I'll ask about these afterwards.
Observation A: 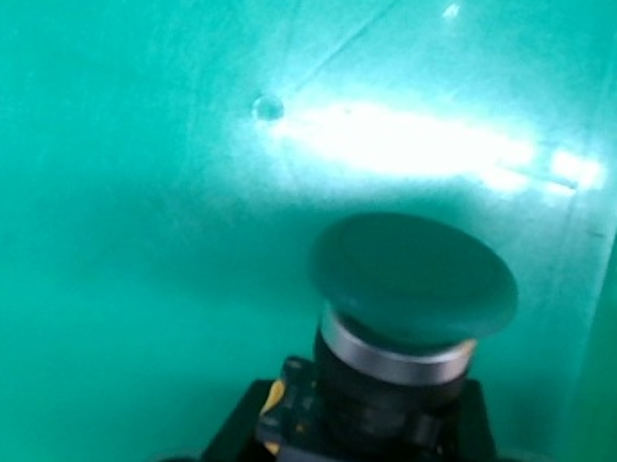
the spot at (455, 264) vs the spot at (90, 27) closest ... The spot at (455, 264).
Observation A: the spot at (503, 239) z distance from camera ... 7.6 inches.
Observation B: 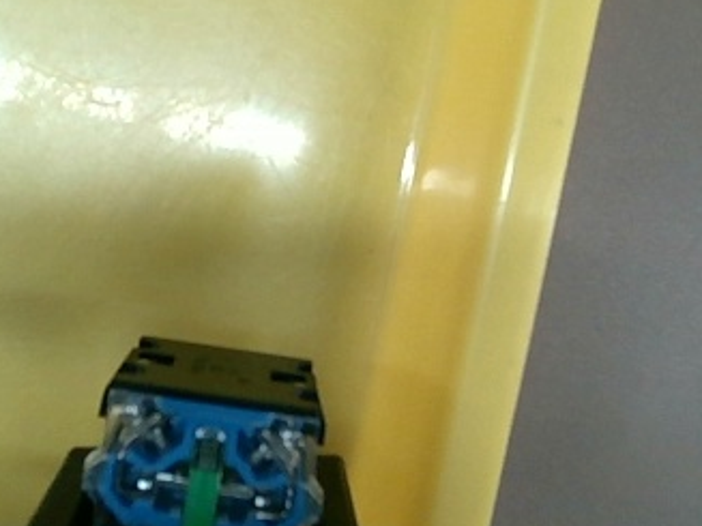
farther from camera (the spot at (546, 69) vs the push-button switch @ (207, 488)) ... The spot at (546, 69).
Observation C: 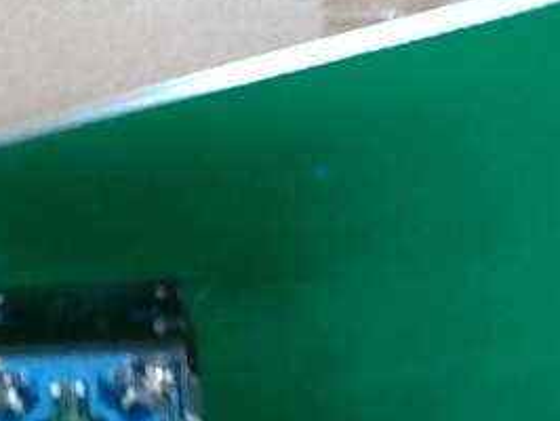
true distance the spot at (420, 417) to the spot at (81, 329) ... 2.4 inches.
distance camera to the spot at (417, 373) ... 5.5 inches.
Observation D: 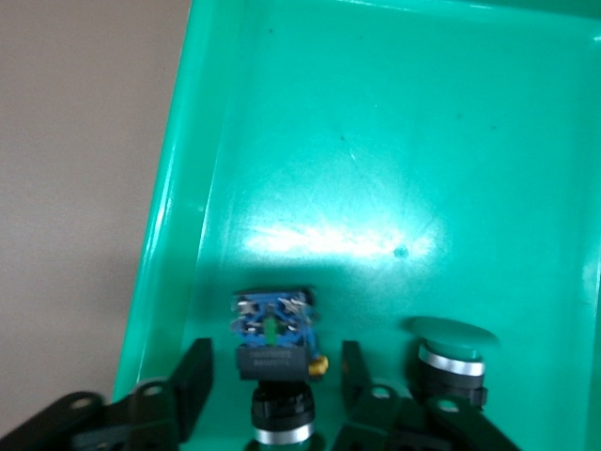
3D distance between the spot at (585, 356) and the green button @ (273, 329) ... 6.4 inches.
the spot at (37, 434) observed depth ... 3.7 inches.
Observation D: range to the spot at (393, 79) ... 8.0 inches.
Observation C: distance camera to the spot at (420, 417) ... 5.6 inches.
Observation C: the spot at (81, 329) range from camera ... 4.6 inches.
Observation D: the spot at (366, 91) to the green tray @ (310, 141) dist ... 1.7 inches.
